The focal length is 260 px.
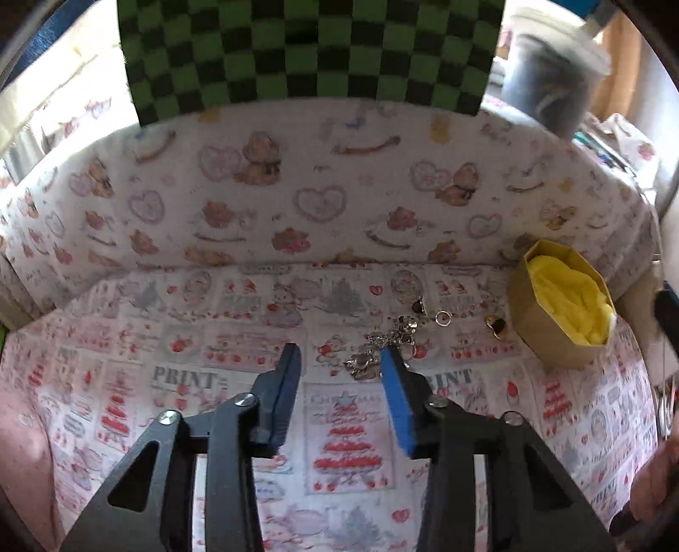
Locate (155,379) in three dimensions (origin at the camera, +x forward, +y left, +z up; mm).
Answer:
(145, 130, -68)

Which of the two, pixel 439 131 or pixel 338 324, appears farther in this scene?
pixel 338 324

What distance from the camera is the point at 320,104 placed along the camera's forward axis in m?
0.113

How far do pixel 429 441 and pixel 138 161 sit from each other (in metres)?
0.208

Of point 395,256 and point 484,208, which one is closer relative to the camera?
point 484,208

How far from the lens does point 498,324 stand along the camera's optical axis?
0.185m

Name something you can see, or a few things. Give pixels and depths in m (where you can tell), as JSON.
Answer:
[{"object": "box", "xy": [547, 336], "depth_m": 0.154}, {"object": "small ring", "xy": [443, 317]}, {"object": "dark stone", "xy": [497, 327], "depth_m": 0.185}, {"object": "printed cloth", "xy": [212, 340], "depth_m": 0.168}]

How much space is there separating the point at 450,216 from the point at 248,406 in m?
0.180

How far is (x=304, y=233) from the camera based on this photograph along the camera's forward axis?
19.1cm

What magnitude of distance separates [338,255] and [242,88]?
14.8 centimetres

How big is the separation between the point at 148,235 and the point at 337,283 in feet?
0.537

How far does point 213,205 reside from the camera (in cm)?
15.9

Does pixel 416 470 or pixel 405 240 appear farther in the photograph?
pixel 405 240

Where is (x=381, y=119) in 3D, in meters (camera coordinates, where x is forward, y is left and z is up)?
(0.121, -0.024, 0.089)

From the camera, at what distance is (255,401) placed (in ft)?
0.249

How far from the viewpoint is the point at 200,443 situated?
0.063 m

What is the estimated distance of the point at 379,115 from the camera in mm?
119

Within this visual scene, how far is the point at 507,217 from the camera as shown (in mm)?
179
